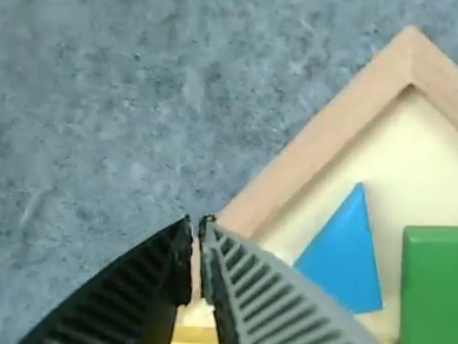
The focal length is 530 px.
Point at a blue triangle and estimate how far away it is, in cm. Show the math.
Pixel: (345, 250)
Opposite edges: (298, 257), (372, 246)
Apparent span = √((372 - 298)² + (257 - 246)²) = 75 px
True span ≈ 2.0 cm
Depth = focal length × true span / apparent span = 530 × 2.0 / 75 = 14.1 cm
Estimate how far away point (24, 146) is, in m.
0.161
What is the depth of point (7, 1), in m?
0.153
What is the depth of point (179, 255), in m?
0.118
